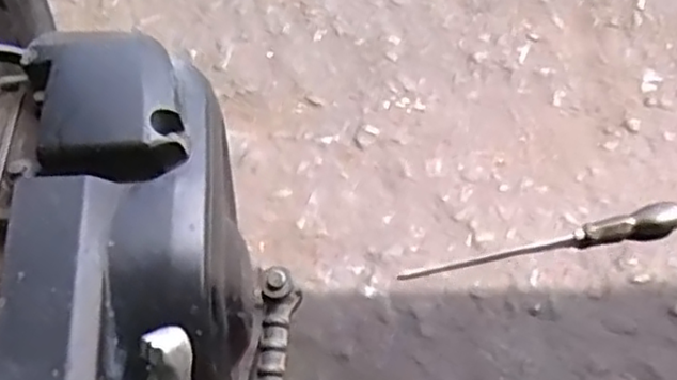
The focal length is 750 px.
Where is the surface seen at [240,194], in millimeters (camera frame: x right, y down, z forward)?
(-110, 5, 844)

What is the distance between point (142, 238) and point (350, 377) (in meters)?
0.401

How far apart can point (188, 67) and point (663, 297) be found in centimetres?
54.5

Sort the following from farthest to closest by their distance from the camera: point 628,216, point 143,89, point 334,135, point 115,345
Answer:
point 334,135 > point 628,216 > point 143,89 > point 115,345

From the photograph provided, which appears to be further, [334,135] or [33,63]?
[334,135]

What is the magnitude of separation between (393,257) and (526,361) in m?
0.170

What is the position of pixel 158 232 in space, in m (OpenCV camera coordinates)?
(-0.093, 0.022, 0.388)

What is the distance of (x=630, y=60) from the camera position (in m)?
0.909

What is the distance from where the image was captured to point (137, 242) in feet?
1.261

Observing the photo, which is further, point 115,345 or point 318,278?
point 318,278

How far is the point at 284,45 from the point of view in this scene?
0.939 meters

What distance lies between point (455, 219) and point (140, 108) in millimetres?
479

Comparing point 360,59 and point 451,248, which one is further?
point 360,59

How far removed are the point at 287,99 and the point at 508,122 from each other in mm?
263

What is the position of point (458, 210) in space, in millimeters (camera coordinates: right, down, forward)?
(131, 23, 819)

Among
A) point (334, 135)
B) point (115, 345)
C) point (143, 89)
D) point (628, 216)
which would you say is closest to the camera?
point (115, 345)

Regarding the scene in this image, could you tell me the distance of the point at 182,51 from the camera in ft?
3.134

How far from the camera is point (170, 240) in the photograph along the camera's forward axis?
38.7 cm

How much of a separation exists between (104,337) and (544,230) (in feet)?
1.812

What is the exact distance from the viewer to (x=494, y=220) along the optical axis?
812 millimetres

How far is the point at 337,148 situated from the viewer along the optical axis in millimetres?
864

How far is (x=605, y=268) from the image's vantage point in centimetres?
77.5

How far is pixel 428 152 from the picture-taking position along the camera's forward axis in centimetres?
86.8
